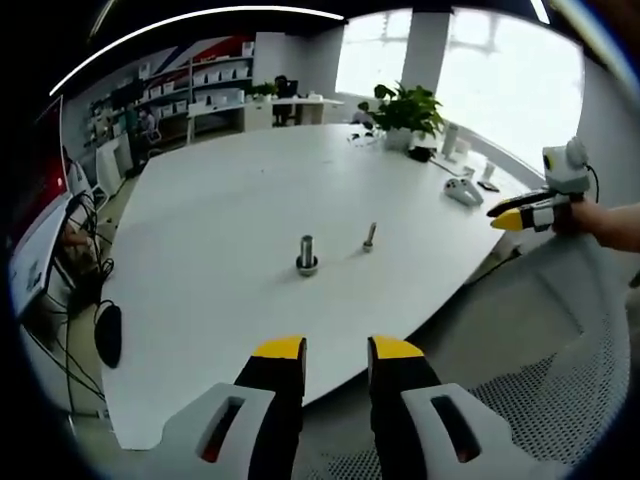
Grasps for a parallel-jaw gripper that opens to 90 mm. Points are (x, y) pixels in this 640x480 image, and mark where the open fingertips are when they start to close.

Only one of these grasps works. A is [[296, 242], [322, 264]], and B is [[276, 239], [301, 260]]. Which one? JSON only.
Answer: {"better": "A", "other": "slips"}

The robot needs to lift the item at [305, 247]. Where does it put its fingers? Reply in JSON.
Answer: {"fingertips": [[293, 254], [319, 254]]}

